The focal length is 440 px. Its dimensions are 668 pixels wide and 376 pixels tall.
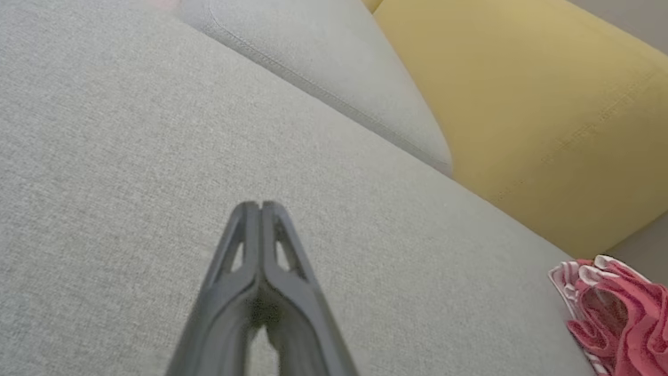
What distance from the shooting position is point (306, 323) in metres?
0.071

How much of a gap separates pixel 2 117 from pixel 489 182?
2.630ft

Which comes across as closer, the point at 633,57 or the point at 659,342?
the point at 659,342

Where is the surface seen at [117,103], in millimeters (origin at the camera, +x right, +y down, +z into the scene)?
(-144, -57, 272)

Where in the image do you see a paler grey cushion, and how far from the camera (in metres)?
[302, 26], 0.761 metres

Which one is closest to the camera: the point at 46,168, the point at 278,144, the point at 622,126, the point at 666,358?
the point at 46,168

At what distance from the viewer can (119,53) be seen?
31.5 centimetres

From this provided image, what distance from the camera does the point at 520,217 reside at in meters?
0.855

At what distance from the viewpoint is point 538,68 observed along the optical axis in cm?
88.2

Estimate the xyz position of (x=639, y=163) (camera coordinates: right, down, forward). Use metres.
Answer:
(0.499, -0.042, 0.800)

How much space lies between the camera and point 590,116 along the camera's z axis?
2.535 feet

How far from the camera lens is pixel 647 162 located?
0.799m

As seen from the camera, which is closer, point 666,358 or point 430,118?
point 666,358

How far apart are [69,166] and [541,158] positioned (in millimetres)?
773

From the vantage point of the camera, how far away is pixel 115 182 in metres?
0.228

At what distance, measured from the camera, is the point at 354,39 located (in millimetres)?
936

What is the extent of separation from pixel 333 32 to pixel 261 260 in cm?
83.7

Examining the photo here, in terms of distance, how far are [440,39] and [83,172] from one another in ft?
3.736
